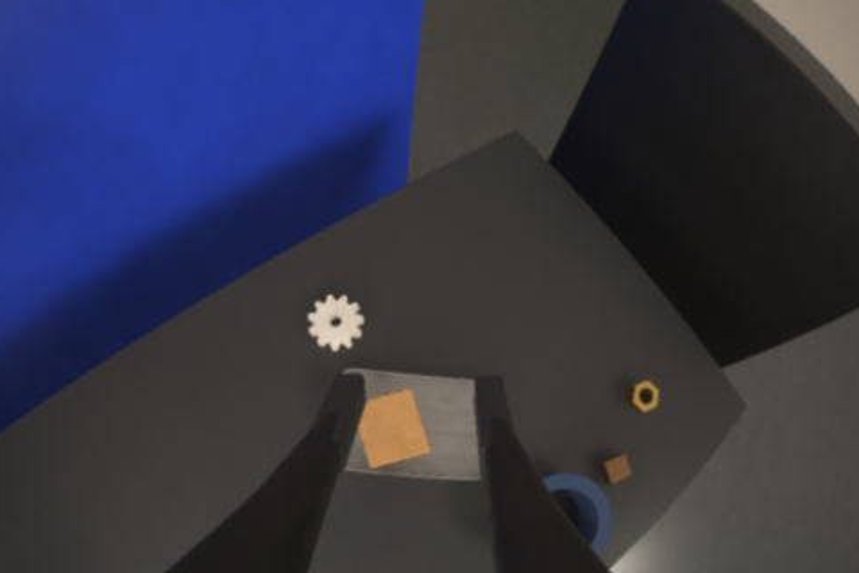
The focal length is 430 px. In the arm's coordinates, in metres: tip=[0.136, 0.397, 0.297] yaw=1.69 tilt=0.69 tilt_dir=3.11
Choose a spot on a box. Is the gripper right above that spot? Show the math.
Box: at (392, 428)
Where the gripper would land, going straight down: (402, 427)
Offset right in the picture ≈ -0.008 m
Offset up in the picture ≈ -0.001 m
Picture right, in the arm's axes = (cos(yaw), sin(yaw)) = (cos(1.69), sin(1.69)) = (-0.119, 0.993)
Picture up, in the arm's axes = (-sin(yaw), cos(yaw)) = (-0.993, -0.119)
Move = offset right × picture right + offset up × picture up = -0.008 × (-0.119, 0.993) + (-0.001) × (-0.993, -0.119) = (0.002, -0.008) m
Goal = tip + move = (0.136, 0.397) + (0.002, -0.008) = (0.138, 0.389) m
Distance to move = √(0.002² + (-0.008)²) = 0.008 m
Lined up (within 0.02 m)? 0.008 < 0.02, so yes
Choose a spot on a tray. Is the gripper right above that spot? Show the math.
Tray: at (441, 425)
Where the gripper would land, going straight down: (402, 427)
Offset right in the picture ≈ 0.040 m
Offset up in the picture ≈ 0.006 m
Picture right, in the arm's axes = (cos(yaw), sin(yaw)) = (cos(1.69), sin(1.69)) = (-0.119, 0.993)
Picture up, in the arm's axes = (-sin(yaw), cos(yaw)) = (-0.993, -0.119)
Move = offset right × picture right + offset up × picture up = 0.040 × (-0.119, 0.993) + 0.006 × (-0.993, -0.119) = (-0.011, 0.039) m
Goal = tip + move = (0.136, 0.397) + (-0.011, 0.039) = (0.125, 0.436) m
Distance to move = √((-0.011)² + 0.039²) = 0.041 m
Lined up (within 0.02 m)? 0.041 ≥ 0.02, so no
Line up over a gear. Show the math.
Gear: at (328, 316)
Where the gripper would land, going straight down: (402, 427)
Offset right in the picture ≈ -0.082 m
Offset up in the picture ≈ 0.114 m
Picture right, in the arm's axes = (cos(yaw), sin(yaw)) = (cos(1.69), sin(1.69)) = (-0.119, 0.993)
Picture up, in the arm's axes = (-sin(yaw), cos(yaw)) = (-0.993, -0.119)
Move = offset right × picture right + offset up × picture up = -0.082 × (-0.119, 0.993) + 0.114 × (-0.993, -0.119) = (-0.103, -0.095) m
Goal = tip + move = (0.136, 0.397) + (-0.103, -0.095) = (0.033, 0.302) m
Distance to move = √((-0.103)² + (-0.095)²) = 0.140 m
Lined up before moving (within 0.02 m)? 0.140 ≥ 0.02, so no
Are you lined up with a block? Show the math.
Block: at (614, 470)
Where the gripper would land, going straight down: (402, 427)
Offset right in the picture ≈ 0.224 m
Offset up in the picture ≈ -0.051 m
Picture right, in the arm's axes = (cos(yaw), sin(yaw)) = (cos(1.69), sin(1.69)) = (-0.119, 0.993)
Picture up, in the arm's axes = (-sin(yaw), cos(yaw)) = (-0.993, -0.119)
Move = offset right × picture right + offset up × picture up = 0.224 × (-0.119, 0.993) + (-0.051) × (-0.993, -0.119) = (0.024, 0.229) m
Goal = tip + move = (0.136, 0.397) + (0.024, 0.229) = (0.160, 0.626) m
Distance to move = √(0.024² + 0.229²) = 0.230 m
Lined up (within 0.02 m)? 0.230 ≥ 0.02, so no
